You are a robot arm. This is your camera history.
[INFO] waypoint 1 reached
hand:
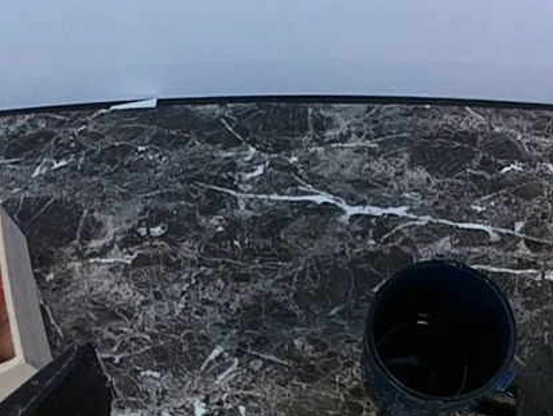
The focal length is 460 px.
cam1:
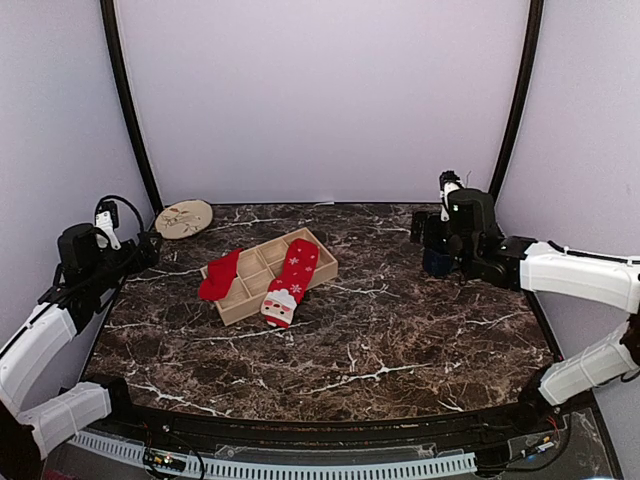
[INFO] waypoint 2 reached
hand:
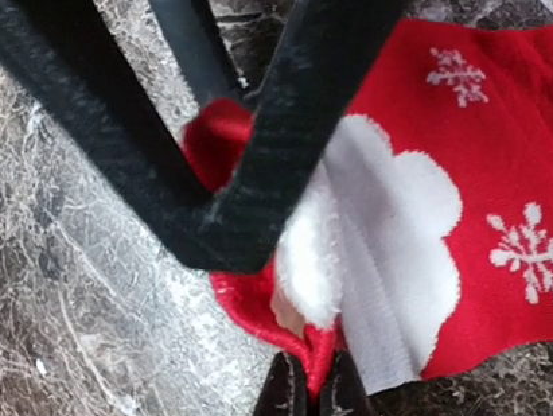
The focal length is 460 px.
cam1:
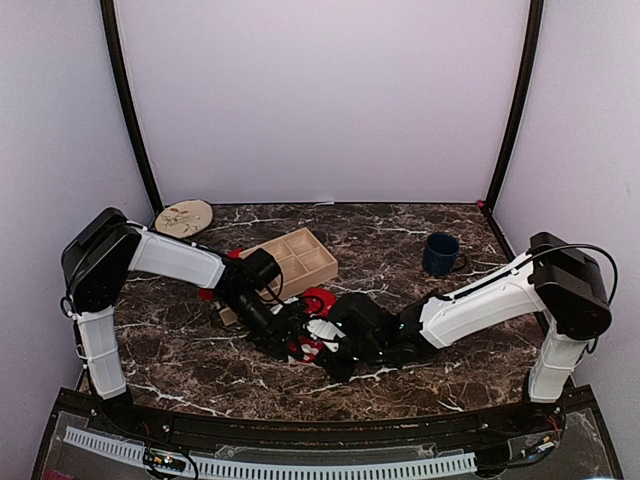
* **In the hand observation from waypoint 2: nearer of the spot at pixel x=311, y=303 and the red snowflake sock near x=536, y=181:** spot at pixel x=311, y=303
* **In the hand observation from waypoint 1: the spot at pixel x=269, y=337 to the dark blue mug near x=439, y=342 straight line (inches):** 4.9
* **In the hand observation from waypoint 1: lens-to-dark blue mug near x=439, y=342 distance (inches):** 11.9
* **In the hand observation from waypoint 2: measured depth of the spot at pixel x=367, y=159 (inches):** 4.4
